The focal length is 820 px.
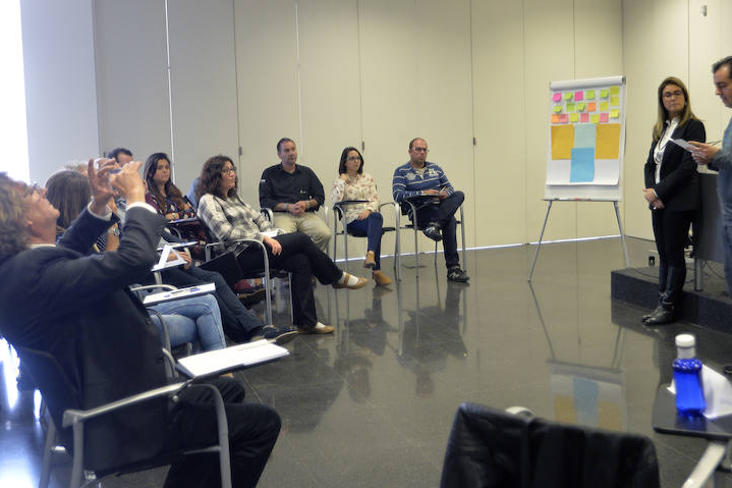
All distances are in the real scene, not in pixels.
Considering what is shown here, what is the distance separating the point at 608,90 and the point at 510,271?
186 centimetres

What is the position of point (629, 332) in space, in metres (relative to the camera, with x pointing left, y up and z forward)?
(-1.68, -0.57, 5.22)

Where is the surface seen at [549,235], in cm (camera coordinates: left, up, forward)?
(-213, 9, 952)

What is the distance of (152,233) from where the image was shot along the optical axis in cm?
251

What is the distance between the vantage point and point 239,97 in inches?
331

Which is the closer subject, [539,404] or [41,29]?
[539,404]

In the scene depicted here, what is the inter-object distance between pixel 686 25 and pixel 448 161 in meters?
2.85

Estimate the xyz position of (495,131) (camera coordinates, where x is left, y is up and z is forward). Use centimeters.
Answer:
(-146, 126, 923)

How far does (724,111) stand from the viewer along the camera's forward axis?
315 inches

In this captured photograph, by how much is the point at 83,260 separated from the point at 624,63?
850cm

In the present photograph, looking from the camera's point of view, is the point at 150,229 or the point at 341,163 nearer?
the point at 150,229

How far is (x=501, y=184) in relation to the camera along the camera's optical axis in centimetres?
931

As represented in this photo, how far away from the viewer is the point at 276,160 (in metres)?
8.56

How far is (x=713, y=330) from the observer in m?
5.18

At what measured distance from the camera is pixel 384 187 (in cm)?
889

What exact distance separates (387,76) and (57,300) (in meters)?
6.90

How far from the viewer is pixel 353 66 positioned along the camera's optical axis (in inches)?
343

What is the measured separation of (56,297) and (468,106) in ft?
23.9

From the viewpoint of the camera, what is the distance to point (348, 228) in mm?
7598

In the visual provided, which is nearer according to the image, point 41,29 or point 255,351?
point 255,351

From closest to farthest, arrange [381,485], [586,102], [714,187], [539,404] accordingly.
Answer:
1. [381,485]
2. [539,404]
3. [714,187]
4. [586,102]

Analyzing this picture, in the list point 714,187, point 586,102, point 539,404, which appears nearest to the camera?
point 539,404

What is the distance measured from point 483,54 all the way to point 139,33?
3.65 meters
